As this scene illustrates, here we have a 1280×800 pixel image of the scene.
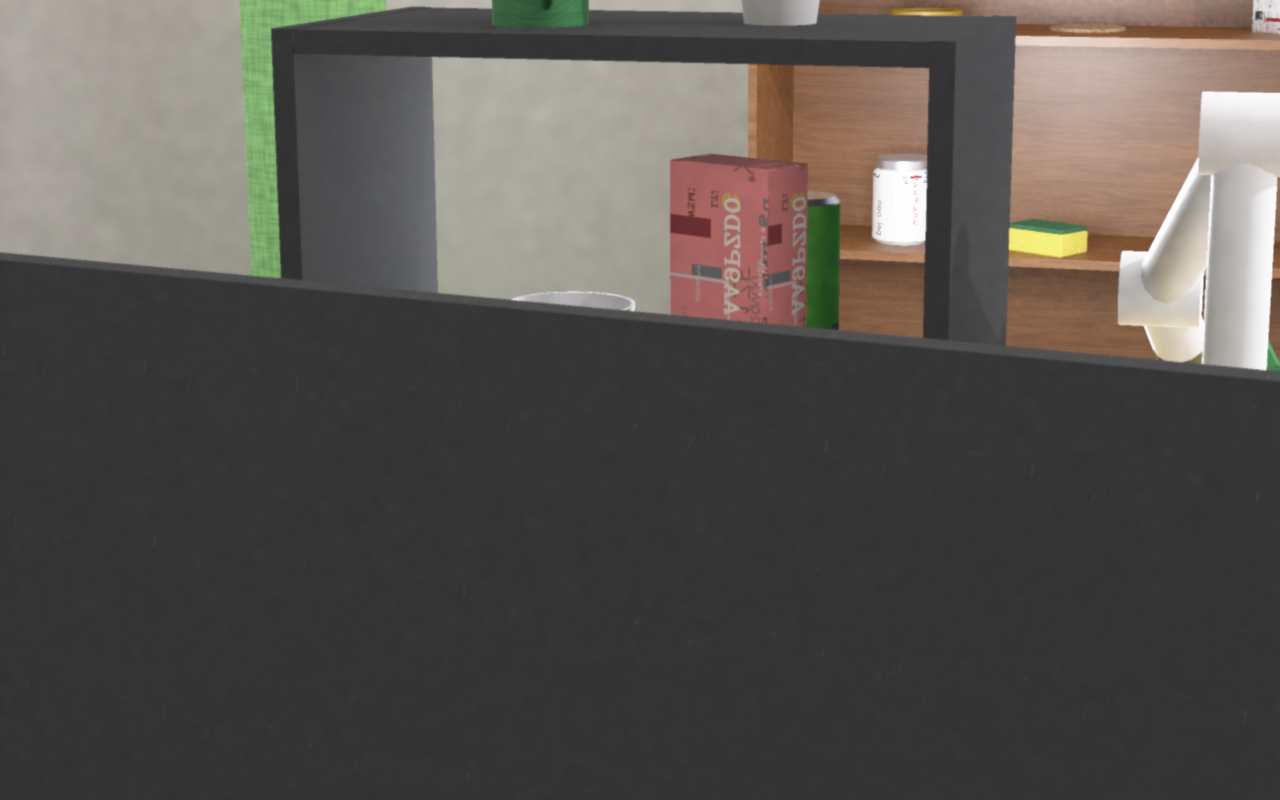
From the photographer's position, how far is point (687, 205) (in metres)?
1.676

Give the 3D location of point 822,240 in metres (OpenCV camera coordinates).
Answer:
(0.139, -0.121, 1.776)

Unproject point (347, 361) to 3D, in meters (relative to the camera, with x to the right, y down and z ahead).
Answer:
(-0.152, -0.020, 1.211)

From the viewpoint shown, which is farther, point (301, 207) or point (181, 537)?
point (301, 207)

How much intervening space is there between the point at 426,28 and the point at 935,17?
1.281 feet

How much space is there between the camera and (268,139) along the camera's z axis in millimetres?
3946

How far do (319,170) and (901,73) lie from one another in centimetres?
159.4

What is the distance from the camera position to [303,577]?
1253mm

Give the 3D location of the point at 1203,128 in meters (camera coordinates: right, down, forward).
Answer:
(0.377, -0.182, 1.563)

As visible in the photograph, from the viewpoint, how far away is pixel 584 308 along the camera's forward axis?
115.7 cm

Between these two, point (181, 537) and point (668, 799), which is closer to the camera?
point (668, 799)

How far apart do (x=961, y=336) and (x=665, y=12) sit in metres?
0.395

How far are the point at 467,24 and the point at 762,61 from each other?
0.259m

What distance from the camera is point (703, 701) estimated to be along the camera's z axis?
1154 millimetres

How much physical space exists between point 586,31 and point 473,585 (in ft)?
1.895

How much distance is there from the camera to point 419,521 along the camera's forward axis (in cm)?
121.0

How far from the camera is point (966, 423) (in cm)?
105.9

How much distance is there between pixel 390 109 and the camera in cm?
186.2

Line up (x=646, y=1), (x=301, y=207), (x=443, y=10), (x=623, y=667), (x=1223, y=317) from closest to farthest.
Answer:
(x=623, y=667) → (x=1223, y=317) → (x=301, y=207) → (x=443, y=10) → (x=646, y=1)

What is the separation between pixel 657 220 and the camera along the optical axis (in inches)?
184.75

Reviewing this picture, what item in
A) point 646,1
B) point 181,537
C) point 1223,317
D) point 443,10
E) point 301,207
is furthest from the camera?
point 646,1

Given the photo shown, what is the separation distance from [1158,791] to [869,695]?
0.466ft
